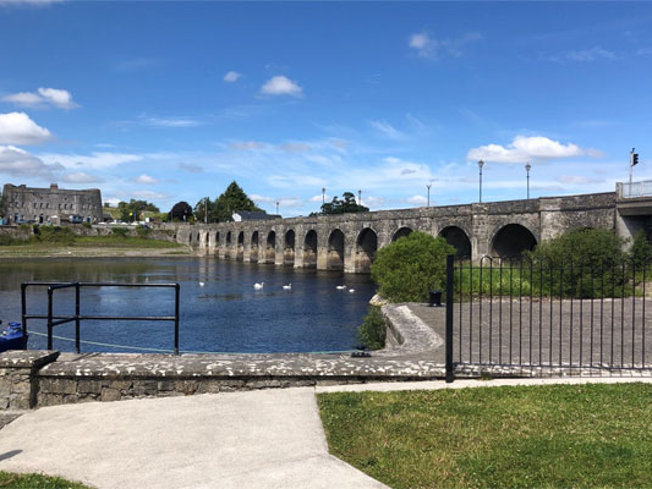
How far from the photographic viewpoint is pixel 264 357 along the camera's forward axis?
788 cm

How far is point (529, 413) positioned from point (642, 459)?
1.28 m

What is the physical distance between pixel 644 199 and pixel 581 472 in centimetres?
2455

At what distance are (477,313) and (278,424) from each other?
33.9ft

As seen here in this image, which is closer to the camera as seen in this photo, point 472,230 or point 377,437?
point 377,437

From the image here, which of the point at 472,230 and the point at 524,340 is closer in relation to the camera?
the point at 524,340

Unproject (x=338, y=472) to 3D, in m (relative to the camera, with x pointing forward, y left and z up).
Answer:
(4.46, -0.10, -1.91)

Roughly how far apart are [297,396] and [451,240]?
139 feet

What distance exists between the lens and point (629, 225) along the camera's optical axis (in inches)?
1038

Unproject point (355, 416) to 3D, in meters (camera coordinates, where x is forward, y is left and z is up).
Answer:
(5.73, -0.31, -1.85)

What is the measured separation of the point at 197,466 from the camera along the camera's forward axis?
15.2ft

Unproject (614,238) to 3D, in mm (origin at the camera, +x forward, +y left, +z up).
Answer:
(24056, -12910, 241)

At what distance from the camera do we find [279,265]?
66.4 meters

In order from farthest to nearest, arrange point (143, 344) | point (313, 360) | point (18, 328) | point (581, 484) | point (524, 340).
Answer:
point (143, 344) → point (18, 328) → point (524, 340) → point (313, 360) → point (581, 484)

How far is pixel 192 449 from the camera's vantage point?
5.01m

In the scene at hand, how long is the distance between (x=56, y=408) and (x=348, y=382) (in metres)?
3.60

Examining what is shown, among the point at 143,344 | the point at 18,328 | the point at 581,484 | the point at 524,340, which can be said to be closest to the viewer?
the point at 581,484

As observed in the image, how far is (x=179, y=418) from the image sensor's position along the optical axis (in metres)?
5.83

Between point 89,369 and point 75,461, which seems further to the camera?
point 89,369

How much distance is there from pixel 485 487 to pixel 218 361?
3982mm

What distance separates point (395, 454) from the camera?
15.8ft

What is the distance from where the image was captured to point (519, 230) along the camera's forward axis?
3702cm

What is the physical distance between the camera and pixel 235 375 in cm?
677
